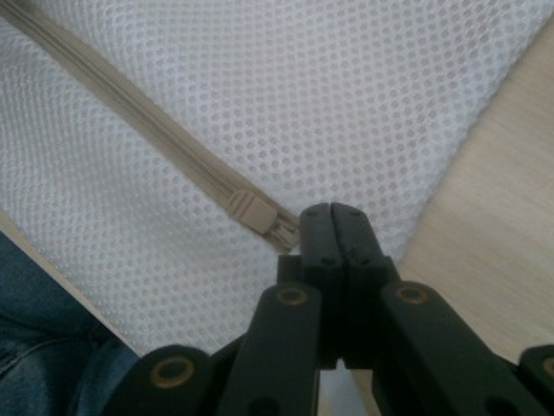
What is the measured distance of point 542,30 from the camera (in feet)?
0.397

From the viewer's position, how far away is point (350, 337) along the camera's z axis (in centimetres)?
7.1

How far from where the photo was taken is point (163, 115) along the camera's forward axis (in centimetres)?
14.6

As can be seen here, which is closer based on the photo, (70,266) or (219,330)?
(219,330)

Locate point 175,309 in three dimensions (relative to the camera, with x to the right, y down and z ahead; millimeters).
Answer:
(-35, 36, 134)

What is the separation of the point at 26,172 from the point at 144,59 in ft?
0.221

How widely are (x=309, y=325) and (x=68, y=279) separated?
0.127 m

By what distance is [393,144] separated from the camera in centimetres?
12.5

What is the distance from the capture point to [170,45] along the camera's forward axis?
148mm

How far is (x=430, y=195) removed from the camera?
123 mm

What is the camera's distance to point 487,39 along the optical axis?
0.120m

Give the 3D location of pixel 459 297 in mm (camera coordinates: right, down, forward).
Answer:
(60, 29, 121)

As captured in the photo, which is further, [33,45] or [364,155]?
[33,45]

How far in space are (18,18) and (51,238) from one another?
0.098 metres

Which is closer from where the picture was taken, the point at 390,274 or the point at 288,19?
the point at 390,274

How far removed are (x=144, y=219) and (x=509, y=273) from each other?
0.127 meters

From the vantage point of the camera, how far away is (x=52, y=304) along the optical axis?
0.259 metres

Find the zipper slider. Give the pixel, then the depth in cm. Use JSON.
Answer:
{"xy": [250, 210], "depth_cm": 13.0}
